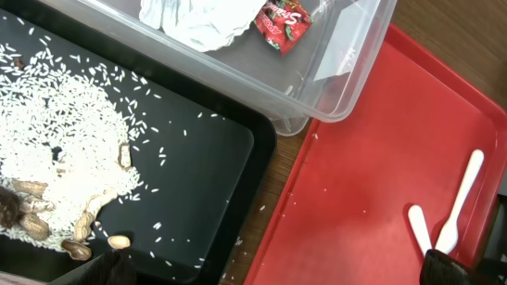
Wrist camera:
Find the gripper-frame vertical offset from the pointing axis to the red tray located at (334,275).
201 mm down
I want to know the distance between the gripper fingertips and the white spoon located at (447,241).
381 mm
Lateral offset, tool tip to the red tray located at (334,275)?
65 mm to the right
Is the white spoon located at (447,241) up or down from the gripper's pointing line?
down
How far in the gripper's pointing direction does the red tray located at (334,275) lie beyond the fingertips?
182 mm
